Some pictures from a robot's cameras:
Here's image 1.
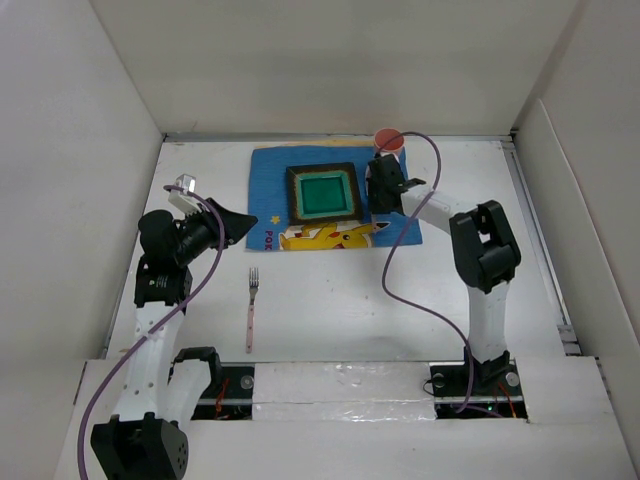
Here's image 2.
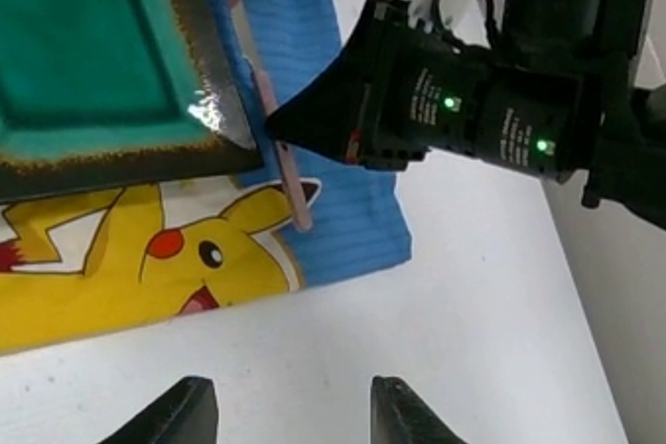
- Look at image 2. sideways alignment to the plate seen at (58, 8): 141 mm to the left
